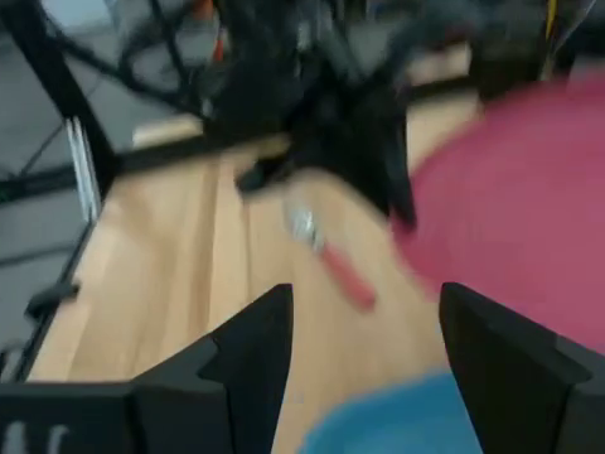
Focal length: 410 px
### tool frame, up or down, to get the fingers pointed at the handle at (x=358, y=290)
down

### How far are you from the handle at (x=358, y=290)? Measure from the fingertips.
29.4cm

